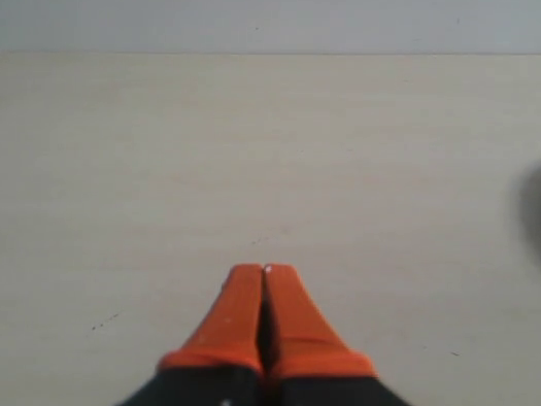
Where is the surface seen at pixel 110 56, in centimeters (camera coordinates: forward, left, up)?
(64.6, 20.7, 19.0)

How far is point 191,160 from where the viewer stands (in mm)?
466

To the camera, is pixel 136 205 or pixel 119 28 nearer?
pixel 136 205

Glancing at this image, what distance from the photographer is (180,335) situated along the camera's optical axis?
0.320 metres

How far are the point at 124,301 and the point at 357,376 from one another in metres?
0.288

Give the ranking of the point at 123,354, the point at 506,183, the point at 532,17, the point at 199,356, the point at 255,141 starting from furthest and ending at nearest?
the point at 532,17 > the point at 255,141 > the point at 506,183 > the point at 123,354 > the point at 199,356

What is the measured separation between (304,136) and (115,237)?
8.24 inches

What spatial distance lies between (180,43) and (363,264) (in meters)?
0.414

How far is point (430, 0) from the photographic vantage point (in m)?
0.610

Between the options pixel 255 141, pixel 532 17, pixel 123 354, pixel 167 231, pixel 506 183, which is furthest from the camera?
pixel 532 17

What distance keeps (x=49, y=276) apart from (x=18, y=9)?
416mm

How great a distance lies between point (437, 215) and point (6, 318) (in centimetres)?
31.6

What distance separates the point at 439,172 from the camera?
1.485 feet

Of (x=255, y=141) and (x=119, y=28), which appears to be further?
(x=119, y=28)

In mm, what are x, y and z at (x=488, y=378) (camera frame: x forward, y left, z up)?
(300, -124, -99)

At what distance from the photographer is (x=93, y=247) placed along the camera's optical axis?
0.378 m

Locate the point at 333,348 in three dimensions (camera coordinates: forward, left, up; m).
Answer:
(0.084, -0.010, -0.023)

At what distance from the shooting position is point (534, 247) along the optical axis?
1.248 feet

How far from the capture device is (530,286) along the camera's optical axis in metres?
0.352

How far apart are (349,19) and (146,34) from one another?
25.7 cm

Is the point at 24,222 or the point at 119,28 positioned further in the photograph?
the point at 119,28

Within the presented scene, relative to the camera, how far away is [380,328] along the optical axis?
32.6 centimetres

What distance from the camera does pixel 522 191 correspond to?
17.01 inches
